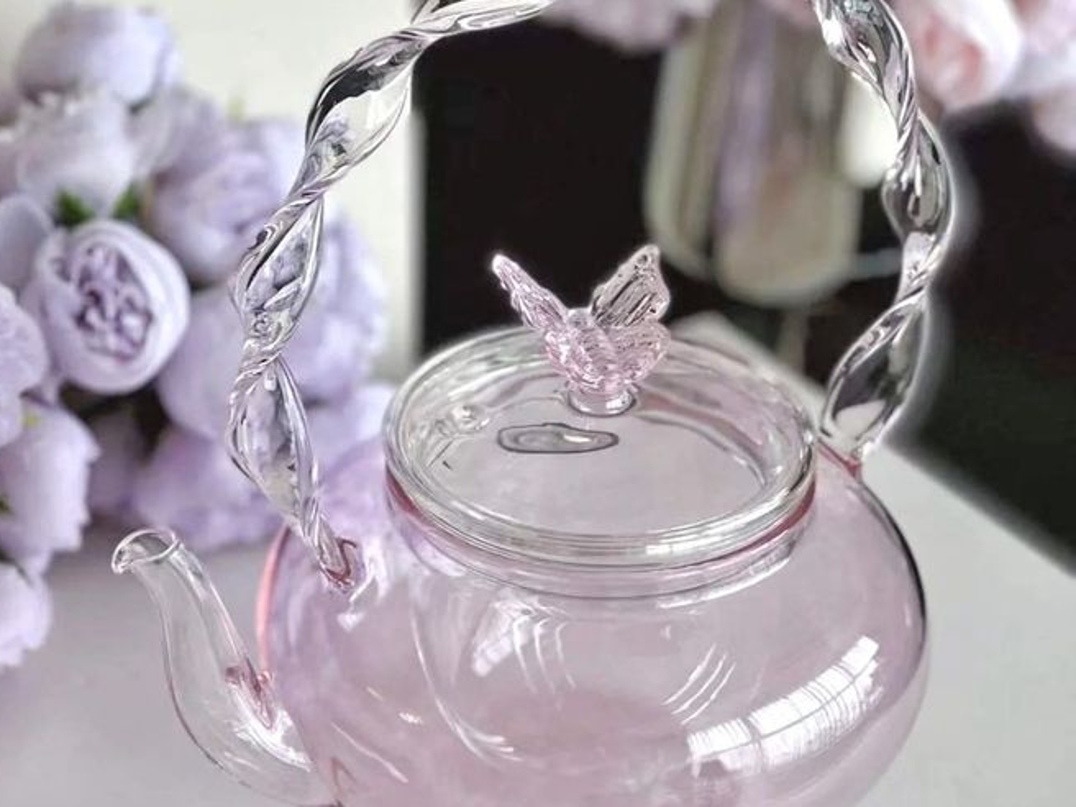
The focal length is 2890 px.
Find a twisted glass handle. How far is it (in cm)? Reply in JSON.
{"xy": [514, 0], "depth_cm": 57.2}
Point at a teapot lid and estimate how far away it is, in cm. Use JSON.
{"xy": [599, 443], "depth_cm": 62.7}
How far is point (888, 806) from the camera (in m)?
0.689
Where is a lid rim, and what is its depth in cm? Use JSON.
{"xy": [586, 543], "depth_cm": 59.1}
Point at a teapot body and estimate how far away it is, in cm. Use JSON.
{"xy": [599, 693], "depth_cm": 60.0}
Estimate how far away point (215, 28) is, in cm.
80.8
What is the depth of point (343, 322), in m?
0.761
